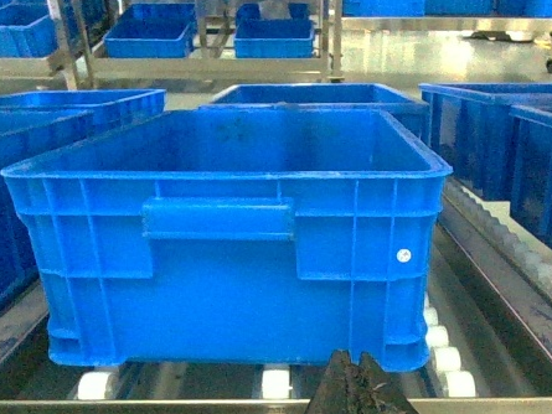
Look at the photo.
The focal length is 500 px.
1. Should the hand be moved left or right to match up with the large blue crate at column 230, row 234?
Left.
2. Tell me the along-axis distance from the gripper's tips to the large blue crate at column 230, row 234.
8.7 in.
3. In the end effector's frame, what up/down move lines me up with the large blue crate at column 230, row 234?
Down: 3.3 in.
